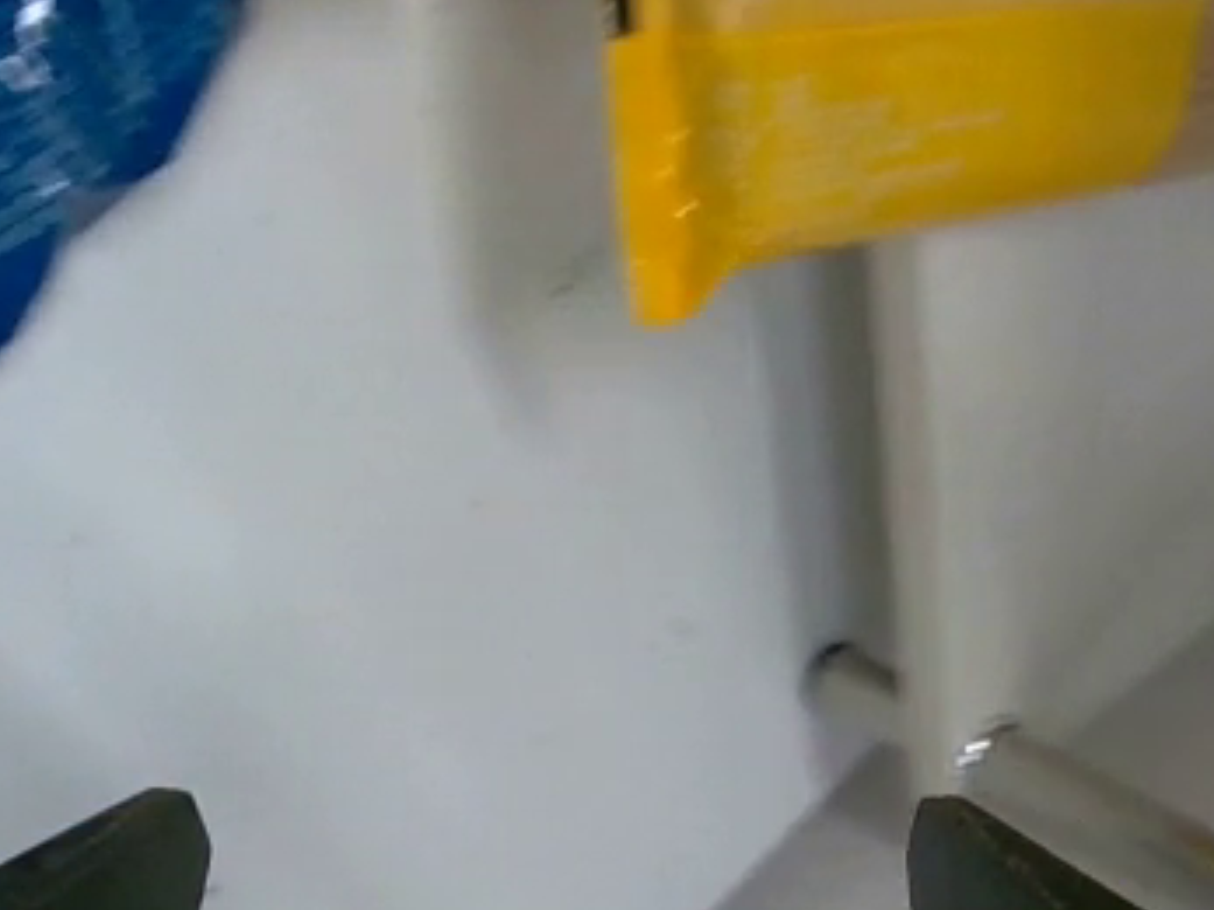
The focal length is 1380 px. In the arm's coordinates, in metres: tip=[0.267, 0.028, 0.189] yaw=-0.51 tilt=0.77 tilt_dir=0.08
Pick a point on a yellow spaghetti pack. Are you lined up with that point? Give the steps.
Yellow spaghetti pack: at (897, 22)
Spot straight below the gripper: (19, 422)
Offset right in the image: about 0.138 m
Offset up in the image: about 0.073 m
Image right, in the arm's axes = (cos(yaw), sin(yaw)) = (cos(-0.51), sin(-0.51)) = (0.873, -0.488)
Image up, in the arm's axes = (-sin(yaw), cos(yaw)) = (0.488, 0.873)
Move = offset right * image right + offset up * image up = 0.138 * (0.873, -0.488) + 0.073 * (0.488, 0.873) = (0.156, -0.004) m
New position = tip + move = (0.267, 0.028) + (0.156, -0.004) = (0.423, 0.024) m
Length of the move = sqrt(0.156^2 + (-0.004)^2) = 0.156 m
Lined up (within 0.02 m)? 0.156 >= 0.02, so no
